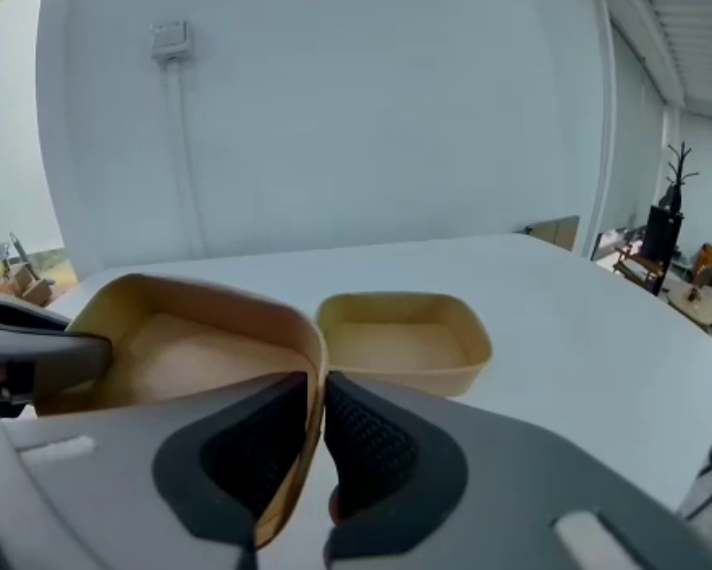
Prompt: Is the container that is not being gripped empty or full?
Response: It is empty.

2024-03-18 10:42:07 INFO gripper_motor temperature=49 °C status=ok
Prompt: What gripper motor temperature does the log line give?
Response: The log line gives a gripper motor temperature of 49 °C.

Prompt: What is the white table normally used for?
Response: It is used for putting things on or working at.

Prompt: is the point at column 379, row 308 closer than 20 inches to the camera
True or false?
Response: True.

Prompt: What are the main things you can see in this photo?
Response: Two tan containers, a white table, gripper fingers, a pale wall with a small box mounted on it, and a dark branched stand in the background.

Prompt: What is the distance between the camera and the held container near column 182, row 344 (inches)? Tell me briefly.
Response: 5.4 inches, roughly.

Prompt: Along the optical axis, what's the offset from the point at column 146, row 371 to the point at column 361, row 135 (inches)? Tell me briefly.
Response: Roughly 15.2 inches farther from the camera.

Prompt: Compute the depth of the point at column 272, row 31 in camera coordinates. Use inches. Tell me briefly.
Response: It's 13.3 inches away.

